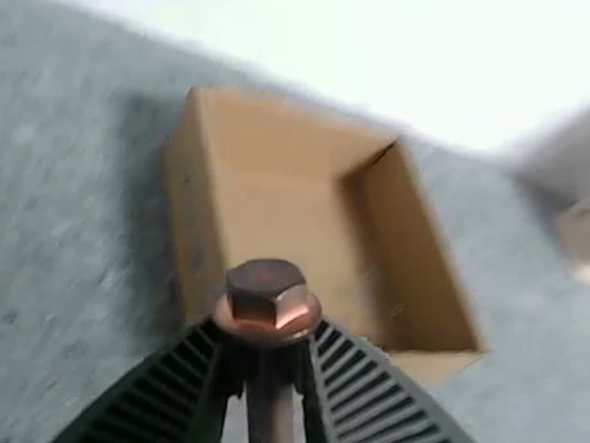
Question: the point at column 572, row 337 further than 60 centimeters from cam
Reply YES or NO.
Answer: NO

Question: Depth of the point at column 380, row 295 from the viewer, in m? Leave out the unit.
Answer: 0.368

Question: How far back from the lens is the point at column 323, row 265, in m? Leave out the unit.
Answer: 0.356

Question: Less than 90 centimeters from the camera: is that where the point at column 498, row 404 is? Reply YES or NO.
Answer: YES

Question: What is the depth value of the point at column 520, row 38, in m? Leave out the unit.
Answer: 0.443

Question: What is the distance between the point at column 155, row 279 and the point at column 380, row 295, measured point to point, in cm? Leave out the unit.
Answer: 14.7

